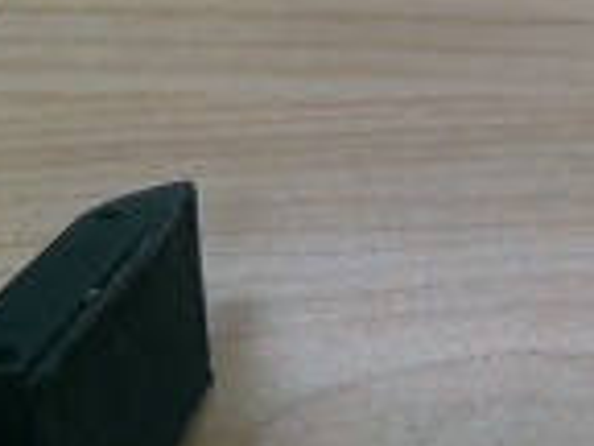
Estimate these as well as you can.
the spot at x=290, y=14-the spot at x=468, y=311 closer to camera:
the spot at x=468, y=311
the spot at x=125, y=59-the spot at x=534, y=431 closer to camera:
the spot at x=534, y=431
the spot at x=323, y=43 distance to camera:
5 inches
camera-to-spot at x=323, y=204 distance:
4 inches
